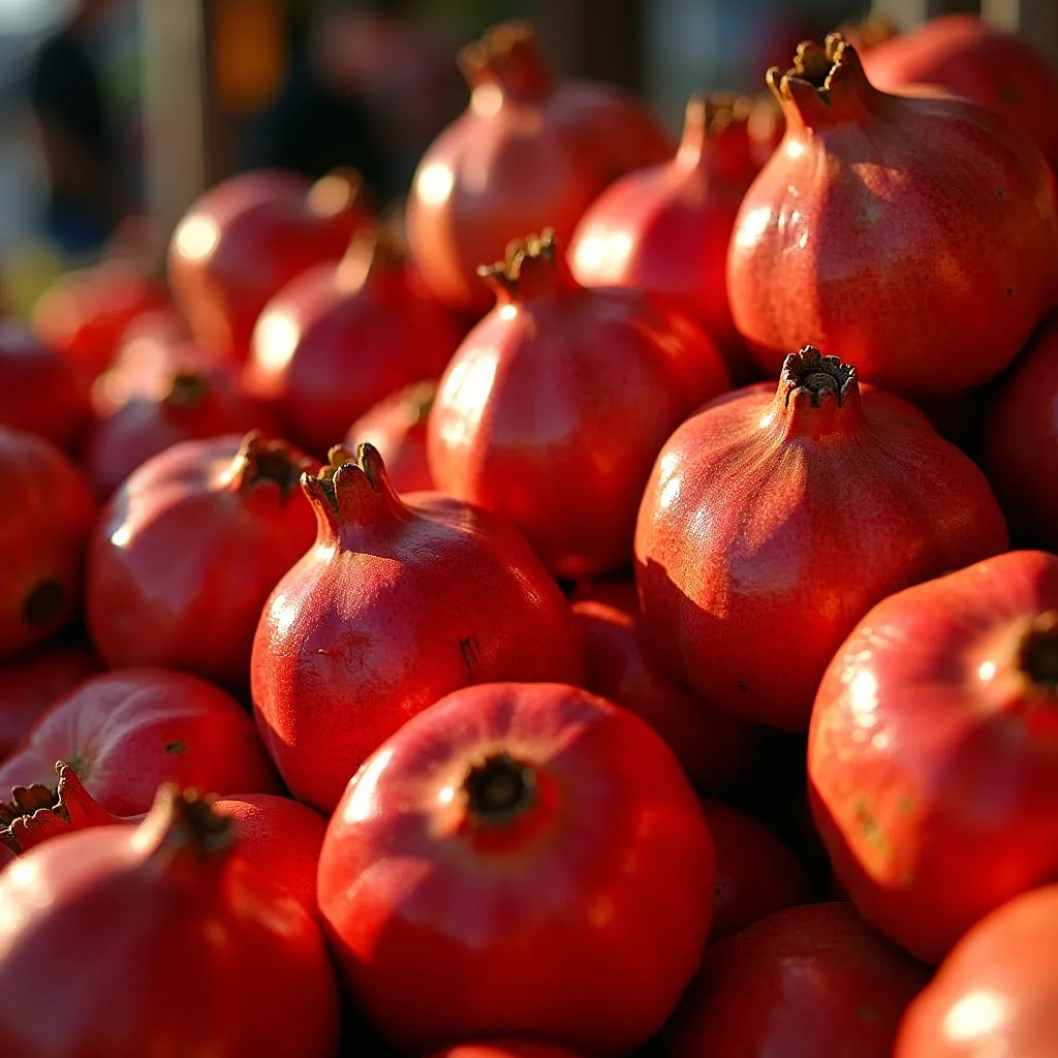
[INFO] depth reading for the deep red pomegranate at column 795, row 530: 462 mm.
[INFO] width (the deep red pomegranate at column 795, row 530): 84 mm.
